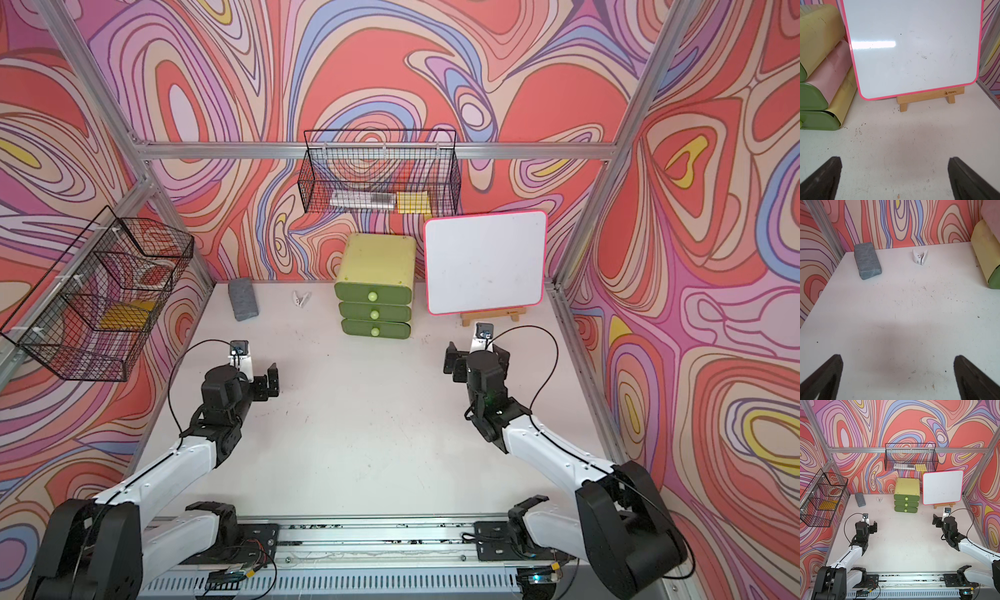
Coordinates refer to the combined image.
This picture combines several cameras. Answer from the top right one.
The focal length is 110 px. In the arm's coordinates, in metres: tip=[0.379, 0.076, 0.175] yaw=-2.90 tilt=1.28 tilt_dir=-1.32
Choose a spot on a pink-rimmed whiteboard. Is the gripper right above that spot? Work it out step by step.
Pink-rimmed whiteboard: pixel (913, 48)
Where the gripper would land: (898, 197)
Gap right in the image ≈ 0.041 m
Gap up in the image ≈ 0.264 m
Image right, in the arm's axes = (cos(yaw), sin(yaw)) = (cos(-2.90), sin(-2.90)) = (-0.971, -0.239)
Image up, in the arm's axes = (-sin(yaw), cos(yaw)) = (0.239, -0.971)
Move = gap right × image right + gap up × image up = 0.041 × (-0.971, -0.239) + 0.264 × (0.239, -0.971) = (0.023, -0.266) m
New position = tip + move = (0.379, 0.076) + (0.023, -0.266) = (0.402, -0.190) m
Distance to move = √(0.023² + (-0.266)²) = 0.267 m
Lined up (within 0.02 m)? 0.267 ≥ 0.02, so no
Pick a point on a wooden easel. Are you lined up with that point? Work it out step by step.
Wooden easel: pixel (930, 97)
Where the gripper would land: (898, 197)
Gap right in the image ≈ 0.090 m
Gap up in the image ≈ 0.197 m
Image right, in the arm's axes = (cos(yaw), sin(yaw)) = (cos(-2.90), sin(-2.90)) = (-0.971, -0.239)
Image up, in the arm's axes = (-sin(yaw), cos(yaw)) = (0.239, -0.971)
Move = gap right × image right + gap up × image up = 0.090 × (-0.971, -0.239) + 0.197 × (0.239, -0.971) = (-0.040, -0.213) m
New position = tip + move = (0.379, 0.076) + (-0.040, -0.213) = (0.339, -0.137) m
Distance to move = √((-0.040)² + (-0.213)²) = 0.217 m
Lined up (within 0.02 m)? 0.217 ≥ 0.02, so no
